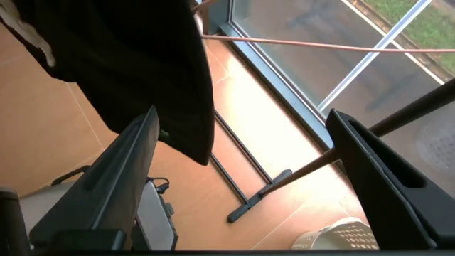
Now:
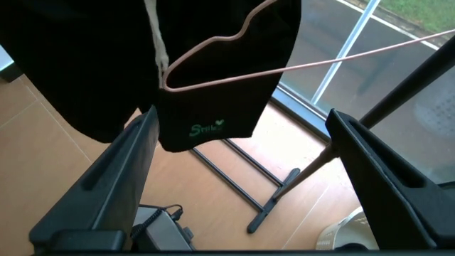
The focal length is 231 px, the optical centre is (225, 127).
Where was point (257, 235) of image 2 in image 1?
[237, 225]
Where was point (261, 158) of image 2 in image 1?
[256, 152]
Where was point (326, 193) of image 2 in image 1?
[312, 200]
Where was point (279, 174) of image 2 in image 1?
[270, 172]
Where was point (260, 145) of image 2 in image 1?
[258, 140]
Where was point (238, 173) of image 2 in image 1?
[231, 161]
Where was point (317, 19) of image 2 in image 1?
[345, 25]
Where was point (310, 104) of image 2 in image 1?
[316, 110]
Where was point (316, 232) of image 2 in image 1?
[295, 234]
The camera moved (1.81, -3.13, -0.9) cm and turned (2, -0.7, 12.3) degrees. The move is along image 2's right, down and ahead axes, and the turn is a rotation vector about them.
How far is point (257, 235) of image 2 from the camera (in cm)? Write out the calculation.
In image 1: (237, 225)
Lens distortion: small
Without the rotation = (237, 225) rotated by (-2, 0.7, -12.3) degrees = (262, 230)
Disparity in x = 262 - 257 = 5 px, too small to triangulate
Depth ≈ 110.9 cm
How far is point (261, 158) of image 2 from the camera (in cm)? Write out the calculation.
In image 1: (256, 152)
Lens distortion: small
Without the rotation = (256, 152) rotated by (-2, 0.7, -12.3) degrees = (264, 153)
Disparity in y = 153 - 158 = -5 px, too small to triangulate
Depth ≈ 125.9 cm
